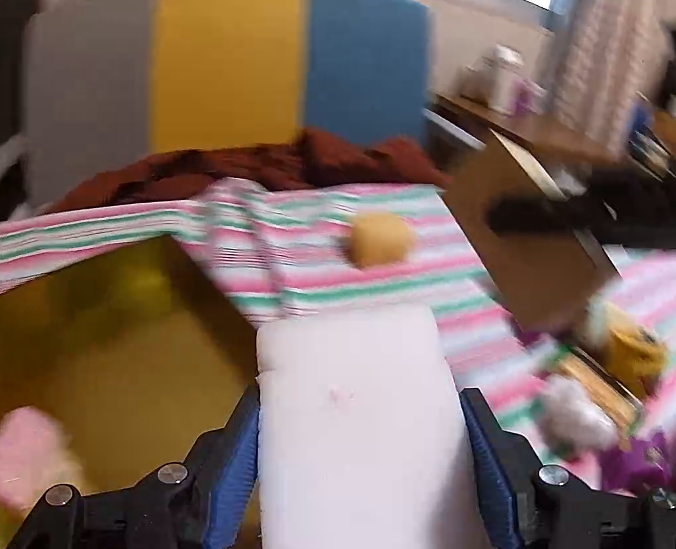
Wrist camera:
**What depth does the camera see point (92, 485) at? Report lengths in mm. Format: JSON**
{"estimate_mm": 203}

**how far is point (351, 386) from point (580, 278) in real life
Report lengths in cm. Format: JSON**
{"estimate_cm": 11.3}

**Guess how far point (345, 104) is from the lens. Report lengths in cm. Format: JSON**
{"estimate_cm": 100.2}

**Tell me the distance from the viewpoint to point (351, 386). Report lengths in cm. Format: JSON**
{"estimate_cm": 11.1}

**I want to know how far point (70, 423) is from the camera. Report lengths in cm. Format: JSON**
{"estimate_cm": 23.6}

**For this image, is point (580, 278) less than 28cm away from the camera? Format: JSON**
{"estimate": true}

